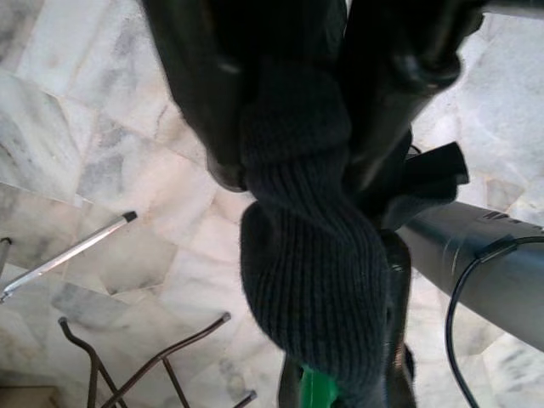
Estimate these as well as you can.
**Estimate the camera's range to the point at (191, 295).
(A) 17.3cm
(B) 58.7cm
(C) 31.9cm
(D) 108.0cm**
(D)

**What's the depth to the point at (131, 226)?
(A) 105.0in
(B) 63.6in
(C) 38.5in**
(C)

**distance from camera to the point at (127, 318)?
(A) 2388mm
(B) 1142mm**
(B)

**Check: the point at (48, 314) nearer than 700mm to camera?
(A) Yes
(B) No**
(B)

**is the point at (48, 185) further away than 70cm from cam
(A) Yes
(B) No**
(A)

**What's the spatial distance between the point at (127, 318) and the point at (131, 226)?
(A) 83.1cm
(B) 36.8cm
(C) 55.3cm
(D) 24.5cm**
(B)

